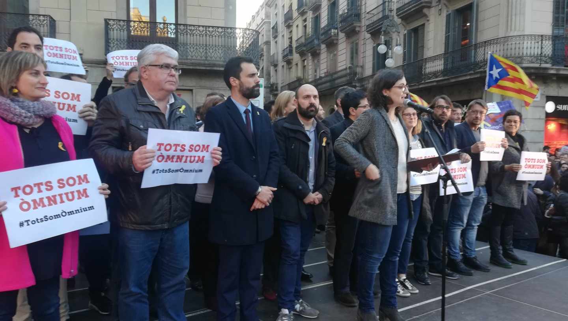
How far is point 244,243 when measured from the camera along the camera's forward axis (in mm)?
3033

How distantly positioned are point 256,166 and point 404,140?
1344 mm

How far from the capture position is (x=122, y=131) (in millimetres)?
2598

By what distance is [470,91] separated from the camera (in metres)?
17.3

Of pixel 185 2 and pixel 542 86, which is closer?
pixel 185 2

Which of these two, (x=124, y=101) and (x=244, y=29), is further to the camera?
(x=244, y=29)

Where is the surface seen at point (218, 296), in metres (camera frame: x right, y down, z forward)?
(-0.49, 1.02, 3.07)

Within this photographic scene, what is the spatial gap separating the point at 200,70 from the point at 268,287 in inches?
414

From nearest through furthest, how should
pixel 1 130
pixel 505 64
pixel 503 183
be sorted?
pixel 1 130
pixel 503 183
pixel 505 64

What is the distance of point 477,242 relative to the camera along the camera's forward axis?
6762 mm

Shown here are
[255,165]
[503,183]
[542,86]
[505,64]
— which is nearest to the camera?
[255,165]

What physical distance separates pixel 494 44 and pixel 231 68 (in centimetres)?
1556

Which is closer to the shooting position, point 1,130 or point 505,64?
point 1,130

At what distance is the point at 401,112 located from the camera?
4230 mm

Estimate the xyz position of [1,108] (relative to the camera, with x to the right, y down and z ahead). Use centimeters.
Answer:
(-154, -28, 223)

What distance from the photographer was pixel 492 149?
508 cm

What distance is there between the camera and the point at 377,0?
24484 millimetres

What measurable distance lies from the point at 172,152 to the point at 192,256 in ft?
7.06

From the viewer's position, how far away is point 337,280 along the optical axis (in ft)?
13.5

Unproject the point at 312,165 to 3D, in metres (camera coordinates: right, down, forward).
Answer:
(0.27, 0.04, 3.80)

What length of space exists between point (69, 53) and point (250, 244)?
262 centimetres

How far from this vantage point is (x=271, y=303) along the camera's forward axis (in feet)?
13.6

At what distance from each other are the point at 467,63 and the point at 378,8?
896 cm
